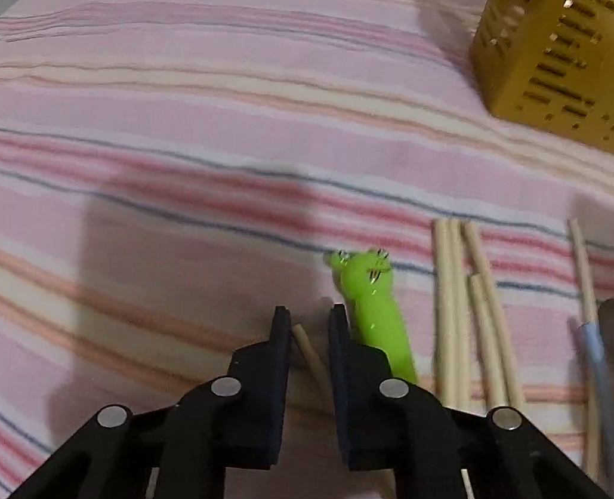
[request] Checking: how far is the spot at pixel [261, 266] from my camera right now? [m]
[reply] 0.135 m
[request] Checking: how far is the spot at pixel [369, 105] from my camera right now? [m]
[reply] 0.177 m
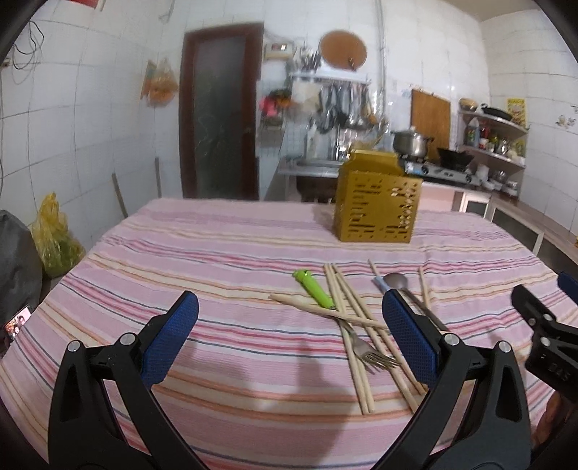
[request] Checking: how far is the spot at pixel [451, 290] from my camera right now? [m]
[reply] 0.258 m
[request] Checking: how far is the spot at pixel [241, 332] from my camera right now? [m]
[reply] 0.205 m
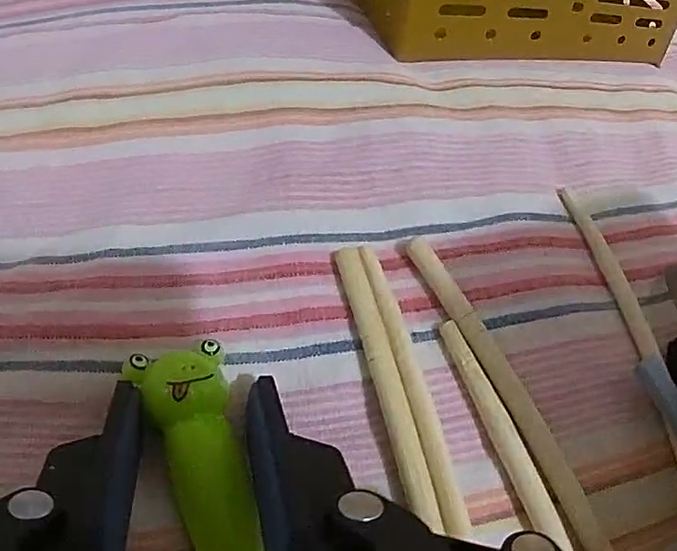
[request] Checking: how far is the spot at pixel [665, 57] from my camera right now? [m]
[reply] 0.243 m
[request] Checking: how far is the spot at pixel [509, 53] from my camera right now? [m]
[reply] 0.212 m
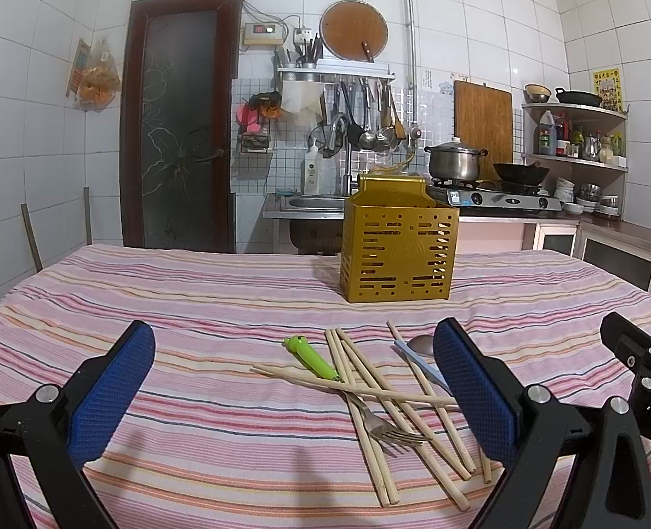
[request] Checking: how far is the spot at pixel [331, 326] from my camera right now? [m]
[reply] 0.380 m
[request] Checking: how far is the spot at pixel [393, 436] from my camera right now? [m]
[reply] 0.214 m
